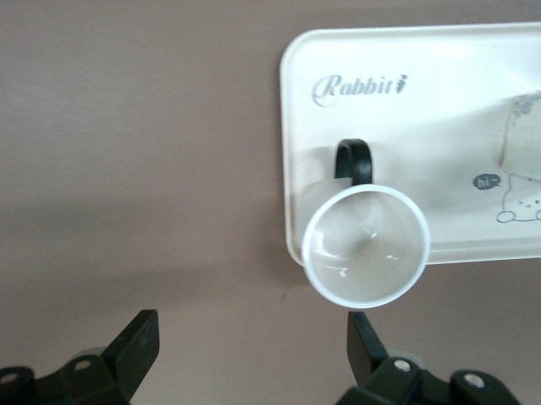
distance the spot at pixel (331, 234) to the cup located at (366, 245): 4 centimetres
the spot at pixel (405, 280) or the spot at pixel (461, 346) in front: the spot at pixel (405, 280)
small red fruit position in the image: can't see any small red fruit
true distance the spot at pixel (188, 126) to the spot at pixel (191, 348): 23 centimetres
